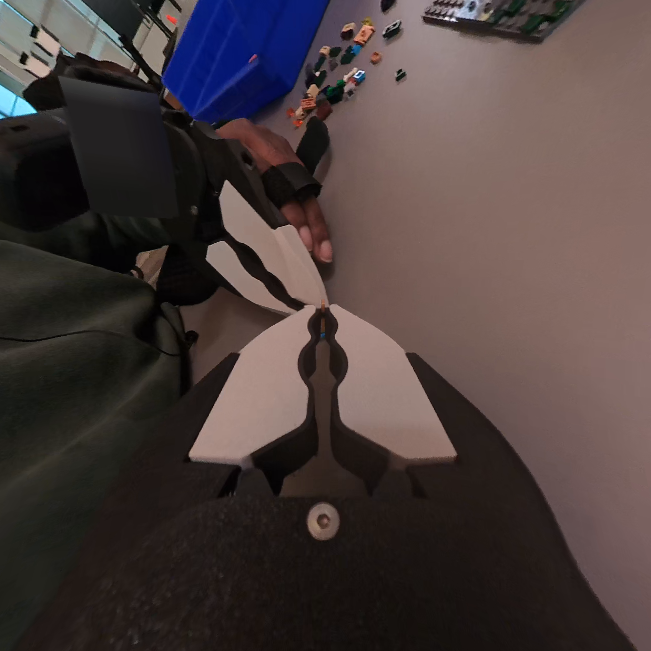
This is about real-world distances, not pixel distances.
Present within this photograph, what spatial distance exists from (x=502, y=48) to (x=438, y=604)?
27.1 cm

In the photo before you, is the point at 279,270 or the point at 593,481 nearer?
the point at 593,481

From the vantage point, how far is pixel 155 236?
348 mm

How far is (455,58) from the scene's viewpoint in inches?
7.81

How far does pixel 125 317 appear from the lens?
0.942 feet

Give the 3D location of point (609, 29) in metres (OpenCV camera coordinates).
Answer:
(0.141, -0.147, 0.140)

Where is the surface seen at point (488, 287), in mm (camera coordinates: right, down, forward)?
(80, -19, 137)

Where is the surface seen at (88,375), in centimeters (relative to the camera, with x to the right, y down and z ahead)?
(-20.3, 4.3, 23.6)

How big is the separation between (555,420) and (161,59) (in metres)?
6.835

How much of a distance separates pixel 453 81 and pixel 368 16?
191 millimetres

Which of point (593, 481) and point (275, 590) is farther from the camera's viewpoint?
point (593, 481)

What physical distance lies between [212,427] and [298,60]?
1.506 ft

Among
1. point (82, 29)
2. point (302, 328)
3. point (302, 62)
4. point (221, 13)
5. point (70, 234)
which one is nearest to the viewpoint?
point (302, 328)

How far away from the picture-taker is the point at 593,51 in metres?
0.141

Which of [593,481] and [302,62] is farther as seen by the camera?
[302,62]

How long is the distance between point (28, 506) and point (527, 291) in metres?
0.313

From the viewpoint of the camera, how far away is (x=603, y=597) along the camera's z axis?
8.7cm

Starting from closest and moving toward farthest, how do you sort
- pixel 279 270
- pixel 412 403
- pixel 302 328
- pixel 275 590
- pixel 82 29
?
pixel 275 590 → pixel 412 403 → pixel 302 328 → pixel 279 270 → pixel 82 29

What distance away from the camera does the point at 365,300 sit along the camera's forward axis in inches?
7.14

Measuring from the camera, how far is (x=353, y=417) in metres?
0.073

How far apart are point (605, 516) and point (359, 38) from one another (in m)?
0.405

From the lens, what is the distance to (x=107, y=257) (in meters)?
0.366

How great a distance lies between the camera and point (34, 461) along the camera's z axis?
0.193 m
